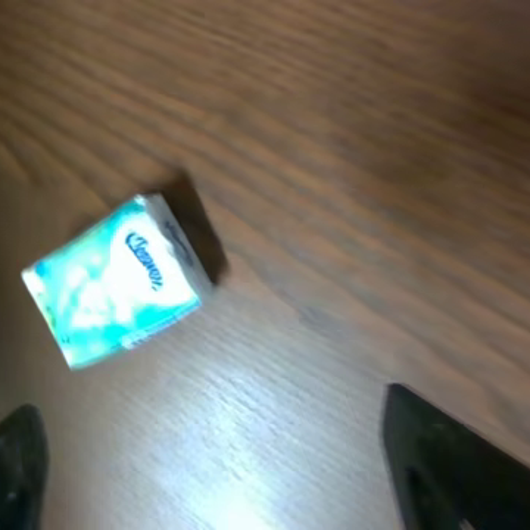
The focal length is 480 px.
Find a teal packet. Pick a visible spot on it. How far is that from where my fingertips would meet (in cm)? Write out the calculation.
Where the fingertips would meet: at (199, 438), depth ~ 9.5 cm
Teal packet: at (121, 281), depth ~ 20.8 cm
Forward = object depth - fingertip depth = 20.8 - 9.5 = 11.3 cm
Right of the fingertips ~ -3.4 cm
Down from the fingertips ~ -2.7 cm
Distance = sqrt(forward**2 + right**2 + down**2) = sqrt(11.3**2 + (-3.4)**2 + (-2.7)**2) = 12.1 cm
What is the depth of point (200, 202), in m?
0.23
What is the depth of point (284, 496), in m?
0.22
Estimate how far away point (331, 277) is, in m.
0.20
